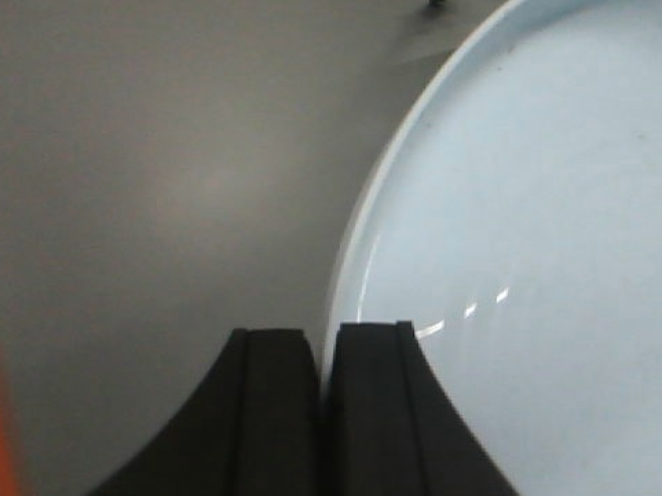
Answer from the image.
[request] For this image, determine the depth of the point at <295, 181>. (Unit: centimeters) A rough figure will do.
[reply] The point at <295, 181> appears at a camera distance of 124 cm.
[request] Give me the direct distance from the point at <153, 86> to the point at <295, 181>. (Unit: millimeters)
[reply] In the real scene, the point at <153, 86> and the point at <295, 181> are separated by 468 mm, point to point.
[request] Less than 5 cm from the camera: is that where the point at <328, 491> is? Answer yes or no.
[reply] no
